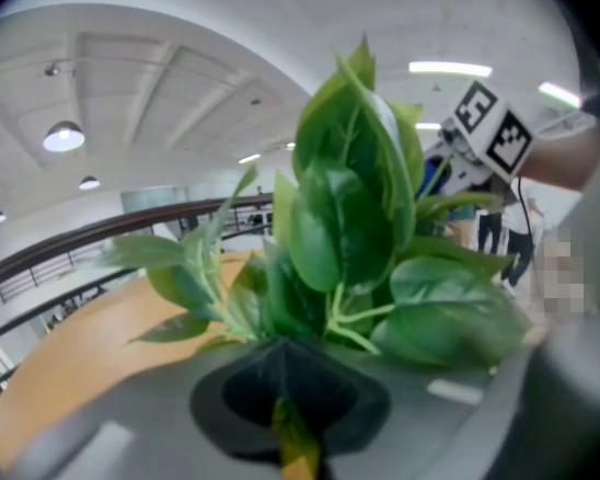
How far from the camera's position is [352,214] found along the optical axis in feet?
0.303

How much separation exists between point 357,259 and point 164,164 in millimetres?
5727

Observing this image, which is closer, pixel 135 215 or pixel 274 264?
pixel 274 264

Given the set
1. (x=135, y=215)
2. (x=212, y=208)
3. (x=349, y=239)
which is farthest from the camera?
(x=212, y=208)

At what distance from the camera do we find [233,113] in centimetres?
303.4

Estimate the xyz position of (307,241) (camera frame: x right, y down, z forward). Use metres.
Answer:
(0.004, 0.001, 0.096)

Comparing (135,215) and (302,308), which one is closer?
(302,308)

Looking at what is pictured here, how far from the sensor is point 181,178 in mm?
4192

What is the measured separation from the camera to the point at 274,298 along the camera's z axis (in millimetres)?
99

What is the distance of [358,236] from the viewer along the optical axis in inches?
3.71

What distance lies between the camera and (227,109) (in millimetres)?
2864

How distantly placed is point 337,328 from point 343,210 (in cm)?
7.3

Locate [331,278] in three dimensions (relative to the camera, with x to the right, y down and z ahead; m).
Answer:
(0.019, 0.023, 0.098)

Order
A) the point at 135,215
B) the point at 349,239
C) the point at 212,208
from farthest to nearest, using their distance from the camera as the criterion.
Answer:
1. the point at 212,208
2. the point at 135,215
3. the point at 349,239

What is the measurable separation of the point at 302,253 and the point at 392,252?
0.181 feet

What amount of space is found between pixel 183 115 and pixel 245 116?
1441 mm

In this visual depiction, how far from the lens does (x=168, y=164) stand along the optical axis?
374.2 centimetres

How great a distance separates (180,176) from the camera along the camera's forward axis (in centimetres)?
415.9

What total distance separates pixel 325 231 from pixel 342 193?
23 millimetres

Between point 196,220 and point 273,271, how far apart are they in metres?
0.840

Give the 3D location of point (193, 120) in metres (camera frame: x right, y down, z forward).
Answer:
(-2.348, -2.846, 2.913)

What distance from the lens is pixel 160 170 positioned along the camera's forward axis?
3.614 m

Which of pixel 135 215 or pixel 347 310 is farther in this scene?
pixel 135 215
